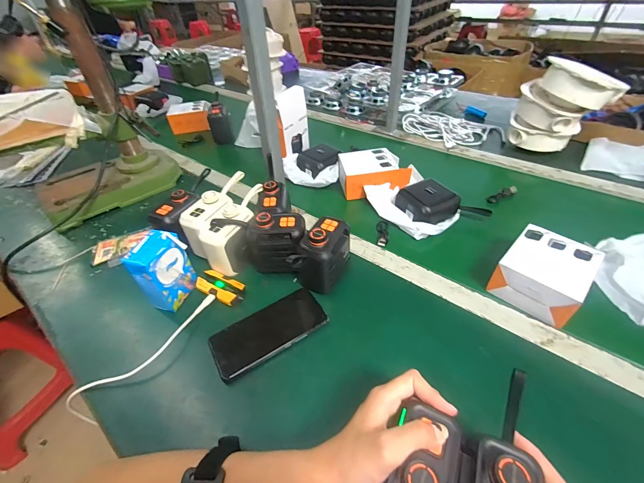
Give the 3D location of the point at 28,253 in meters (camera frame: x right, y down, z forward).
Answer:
(-0.557, 0.023, 0.562)

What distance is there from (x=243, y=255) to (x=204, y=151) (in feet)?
1.92

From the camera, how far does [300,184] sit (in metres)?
0.69

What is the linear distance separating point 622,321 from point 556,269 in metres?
0.13

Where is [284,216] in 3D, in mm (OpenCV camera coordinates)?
(-59, -40, 466)

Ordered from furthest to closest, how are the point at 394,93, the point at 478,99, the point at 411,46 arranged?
the point at 411,46 → the point at 478,99 → the point at 394,93

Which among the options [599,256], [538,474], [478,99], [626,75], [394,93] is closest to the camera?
[538,474]

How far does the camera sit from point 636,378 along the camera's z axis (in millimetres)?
362

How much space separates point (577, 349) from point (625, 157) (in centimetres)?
54.7

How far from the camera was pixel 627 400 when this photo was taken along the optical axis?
337mm

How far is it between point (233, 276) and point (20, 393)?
160.2 cm

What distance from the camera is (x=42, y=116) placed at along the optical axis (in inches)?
22.79

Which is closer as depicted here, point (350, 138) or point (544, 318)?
point (544, 318)

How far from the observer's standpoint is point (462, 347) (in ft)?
1.29

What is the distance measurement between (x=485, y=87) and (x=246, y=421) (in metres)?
1.92

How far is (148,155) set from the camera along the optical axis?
727 millimetres

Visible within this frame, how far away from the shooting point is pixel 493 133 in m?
0.84

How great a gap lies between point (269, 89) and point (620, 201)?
2.675 ft

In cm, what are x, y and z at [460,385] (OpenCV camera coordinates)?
(16.8, 17.5, 37.1)

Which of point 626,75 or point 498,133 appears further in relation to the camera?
point 626,75

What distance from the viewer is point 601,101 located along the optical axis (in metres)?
0.60

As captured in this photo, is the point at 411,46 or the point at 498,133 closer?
the point at 498,133

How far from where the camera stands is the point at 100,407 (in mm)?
362
